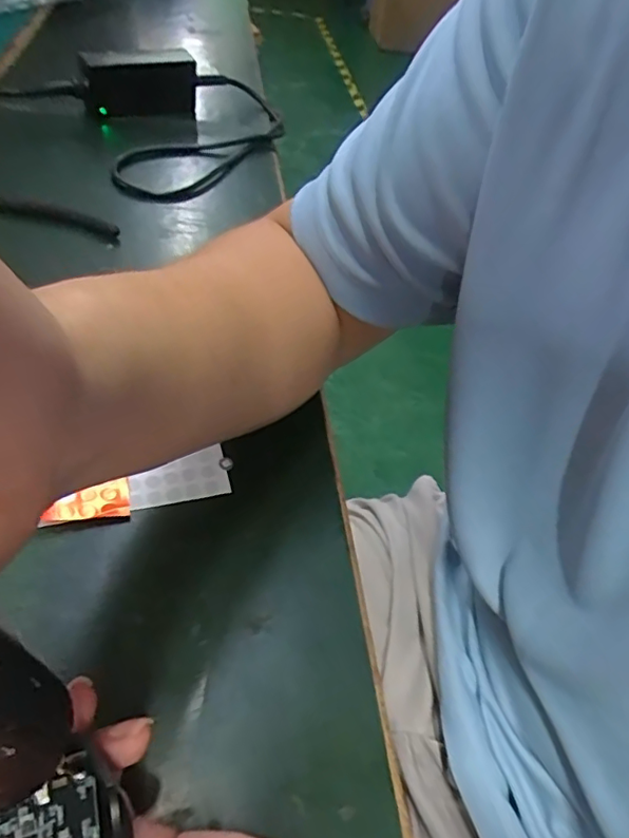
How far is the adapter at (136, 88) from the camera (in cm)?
62.3
